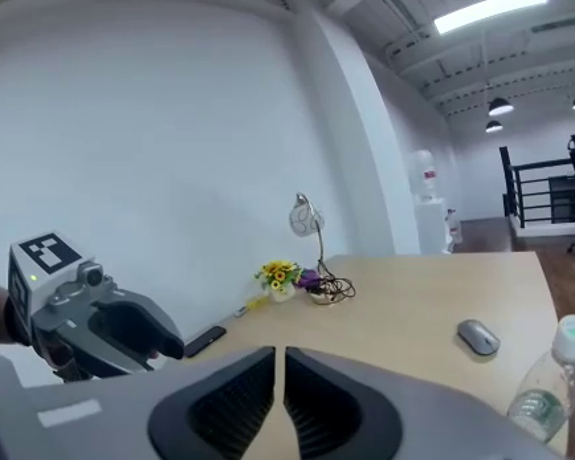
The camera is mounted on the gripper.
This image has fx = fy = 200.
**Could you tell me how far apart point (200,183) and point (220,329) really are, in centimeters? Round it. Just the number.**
60

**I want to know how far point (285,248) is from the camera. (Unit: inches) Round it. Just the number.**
41

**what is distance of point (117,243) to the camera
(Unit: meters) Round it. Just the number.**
0.58

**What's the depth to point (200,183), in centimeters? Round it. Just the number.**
80

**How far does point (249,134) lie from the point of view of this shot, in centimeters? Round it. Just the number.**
97

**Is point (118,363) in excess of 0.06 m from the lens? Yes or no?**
yes

